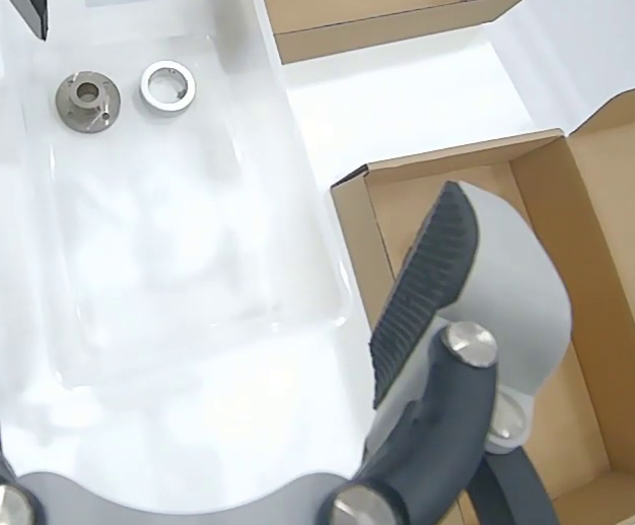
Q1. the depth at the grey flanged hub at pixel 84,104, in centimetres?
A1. I'd estimate 36.2cm.

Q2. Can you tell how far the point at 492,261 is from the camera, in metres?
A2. Maybe 0.089m.

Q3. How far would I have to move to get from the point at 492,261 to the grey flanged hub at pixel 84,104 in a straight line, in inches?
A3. Roughly 14.6in in a straight line.

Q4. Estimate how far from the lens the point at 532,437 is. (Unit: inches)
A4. I'd estimate 20.1in.

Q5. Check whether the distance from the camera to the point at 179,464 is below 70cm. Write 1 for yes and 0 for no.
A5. 1

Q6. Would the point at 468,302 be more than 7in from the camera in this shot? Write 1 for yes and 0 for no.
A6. 0

